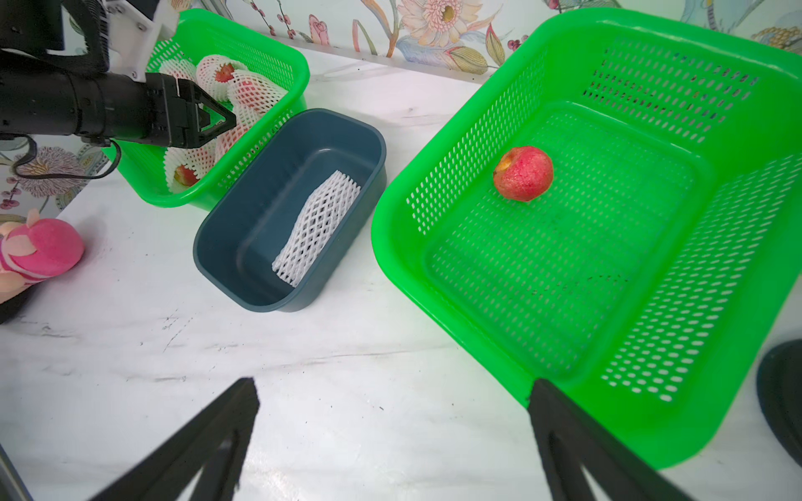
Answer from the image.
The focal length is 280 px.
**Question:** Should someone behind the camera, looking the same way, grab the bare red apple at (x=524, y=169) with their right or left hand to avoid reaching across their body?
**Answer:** right

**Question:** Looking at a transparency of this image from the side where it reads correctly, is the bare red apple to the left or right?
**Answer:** right

